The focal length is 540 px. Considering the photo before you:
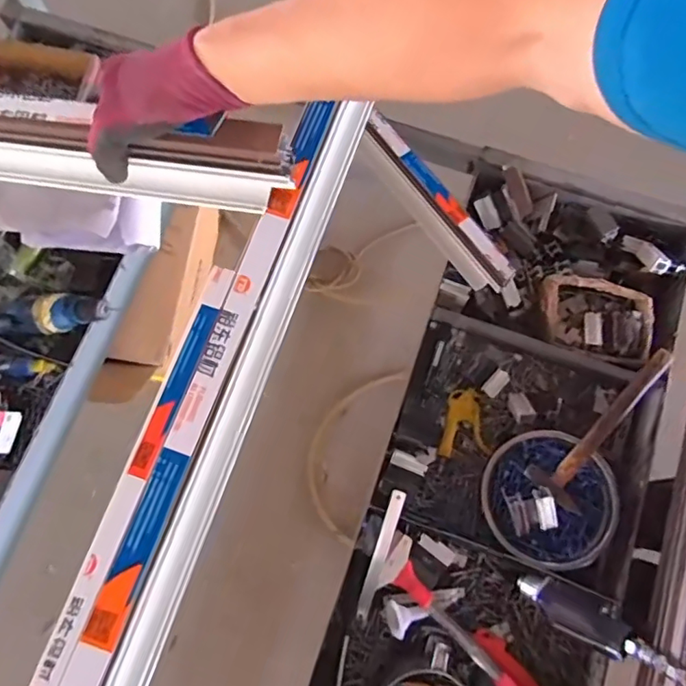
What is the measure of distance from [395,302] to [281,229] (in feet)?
3.332

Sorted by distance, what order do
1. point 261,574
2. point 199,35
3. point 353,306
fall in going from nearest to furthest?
point 199,35, point 261,574, point 353,306

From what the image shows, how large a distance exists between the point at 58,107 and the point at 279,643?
3.924 feet

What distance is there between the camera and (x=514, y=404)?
36.13 inches

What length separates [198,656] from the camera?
1.153 m

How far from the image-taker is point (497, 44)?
32.9 centimetres

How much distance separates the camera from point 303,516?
1435 millimetres

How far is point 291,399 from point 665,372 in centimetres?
93.4

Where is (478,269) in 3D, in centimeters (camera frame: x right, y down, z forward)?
(22.6, -12.2, 89.6)

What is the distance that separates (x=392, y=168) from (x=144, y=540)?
0.690 m

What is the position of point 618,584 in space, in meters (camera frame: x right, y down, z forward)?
(0.421, 0.369, 0.817)

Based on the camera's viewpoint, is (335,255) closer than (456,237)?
No

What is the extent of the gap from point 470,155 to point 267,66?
0.700 metres

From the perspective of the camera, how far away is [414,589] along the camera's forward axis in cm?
82.2

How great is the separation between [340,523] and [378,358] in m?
0.458

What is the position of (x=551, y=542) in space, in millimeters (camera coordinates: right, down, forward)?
(330, 316, 849)

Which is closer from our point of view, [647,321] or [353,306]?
[647,321]

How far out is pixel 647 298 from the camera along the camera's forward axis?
2.963 ft

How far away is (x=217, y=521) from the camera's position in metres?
1.363

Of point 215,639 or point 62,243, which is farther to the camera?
point 215,639

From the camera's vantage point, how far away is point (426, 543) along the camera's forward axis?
0.844 m

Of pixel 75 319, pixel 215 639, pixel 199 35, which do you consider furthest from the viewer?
pixel 215 639

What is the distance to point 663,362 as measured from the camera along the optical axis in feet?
2.846
